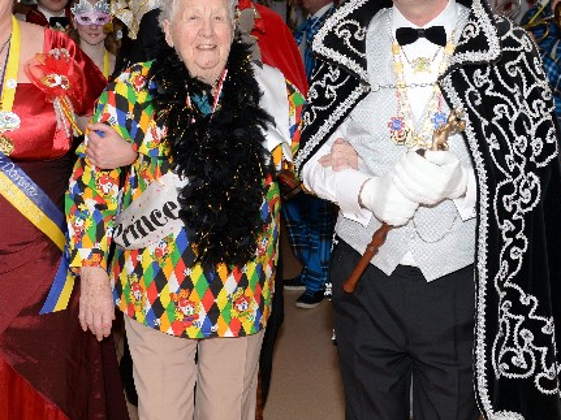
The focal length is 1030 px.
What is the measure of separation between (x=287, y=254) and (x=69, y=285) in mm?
4436

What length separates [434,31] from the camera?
2476 millimetres

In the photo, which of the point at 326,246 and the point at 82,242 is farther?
the point at 326,246

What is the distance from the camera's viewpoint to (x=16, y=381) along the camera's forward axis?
274 centimetres

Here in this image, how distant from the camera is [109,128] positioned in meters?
2.51

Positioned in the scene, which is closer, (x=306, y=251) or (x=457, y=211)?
(x=457, y=211)

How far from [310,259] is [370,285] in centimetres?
317

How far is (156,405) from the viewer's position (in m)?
2.68

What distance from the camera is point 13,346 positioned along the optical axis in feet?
8.88

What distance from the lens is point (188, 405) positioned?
272 centimetres

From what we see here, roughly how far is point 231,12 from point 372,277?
0.75 m

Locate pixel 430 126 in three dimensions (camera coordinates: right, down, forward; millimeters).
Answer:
(337, -189, 2334)

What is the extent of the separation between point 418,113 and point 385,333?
54 cm

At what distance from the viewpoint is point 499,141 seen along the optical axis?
240cm

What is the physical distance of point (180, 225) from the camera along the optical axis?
2.55 meters

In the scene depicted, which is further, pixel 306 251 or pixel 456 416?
pixel 306 251

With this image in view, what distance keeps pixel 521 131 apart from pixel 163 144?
0.86m

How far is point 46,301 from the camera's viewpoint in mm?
2727

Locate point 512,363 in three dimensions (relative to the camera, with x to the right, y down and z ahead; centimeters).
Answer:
(55, 36, 251)

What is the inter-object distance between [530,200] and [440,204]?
0.67 feet

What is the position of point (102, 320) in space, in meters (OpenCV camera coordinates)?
(-0.46, 0.28, 2.65)
